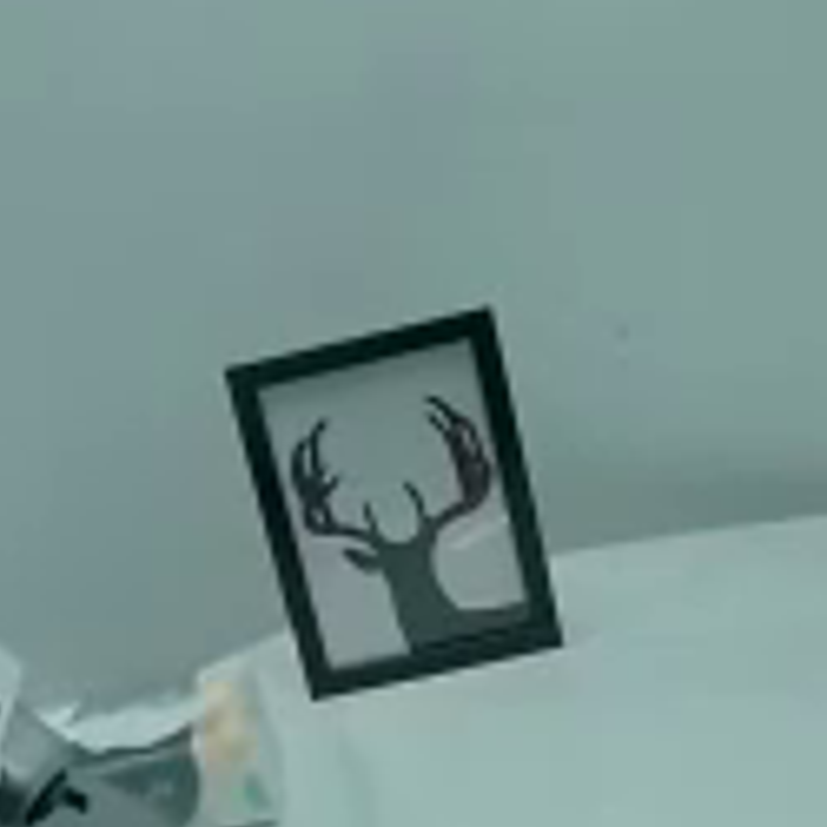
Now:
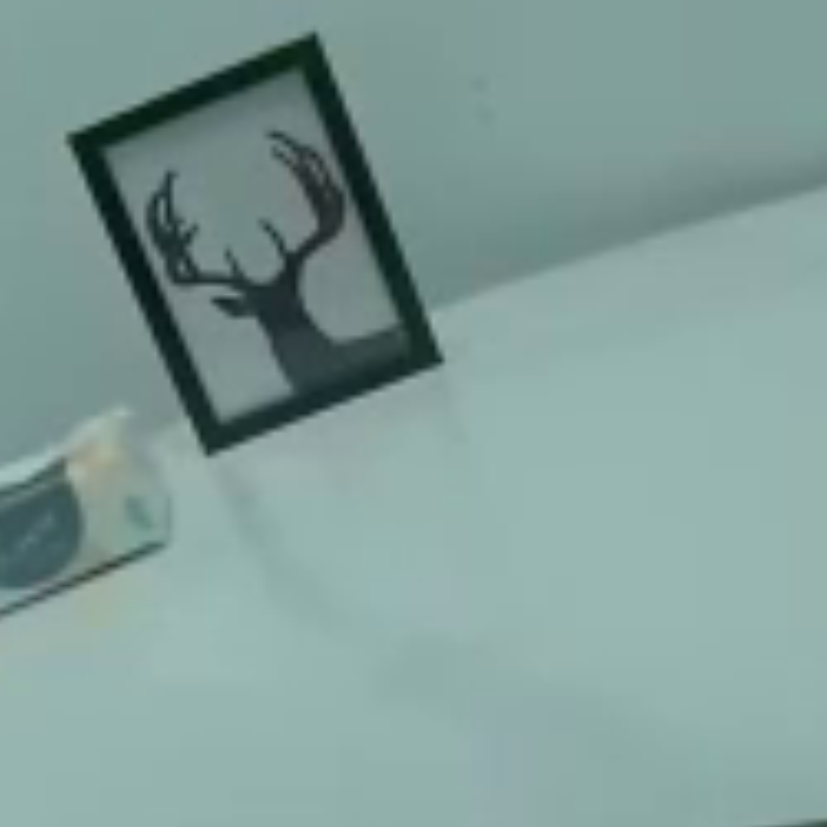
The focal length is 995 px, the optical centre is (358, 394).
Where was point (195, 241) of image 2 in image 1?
[335, 492]
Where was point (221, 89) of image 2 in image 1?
[386, 348]
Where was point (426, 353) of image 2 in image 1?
[547, 634]
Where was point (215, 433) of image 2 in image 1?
[324, 678]
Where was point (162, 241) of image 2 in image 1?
[302, 486]
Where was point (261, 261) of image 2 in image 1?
[398, 521]
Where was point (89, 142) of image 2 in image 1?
[245, 377]
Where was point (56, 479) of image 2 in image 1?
[179, 747]
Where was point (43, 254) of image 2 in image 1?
[145, 393]
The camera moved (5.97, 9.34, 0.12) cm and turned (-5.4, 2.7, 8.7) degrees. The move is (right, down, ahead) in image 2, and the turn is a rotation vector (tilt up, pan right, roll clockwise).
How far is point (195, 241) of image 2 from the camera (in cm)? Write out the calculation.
Same point in image 1: (335, 492)
Lens distortion: small
Without the rotation = (335, 492) rotated by (5.4, -2.7, -8.7) degrees = (296, 404)
Parallax in y = 404 − 241 = 163 px
Pixels from centre = 404 − 394 = 10 px
Depth = (focal length × move down − pixels from centre × move ahead) ÷ parallax = (995 × 9.34 − 10 × 0.12) ÷ 163 = (9293.3 − 1.2) ÷ 163 = 9292.1 ÷ 163 = 57.0 cm
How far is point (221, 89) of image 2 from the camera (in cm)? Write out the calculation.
Same point in image 1: (386, 348)
Lens distortion: too large to triangulate
Depth ≈ 54.7 cm
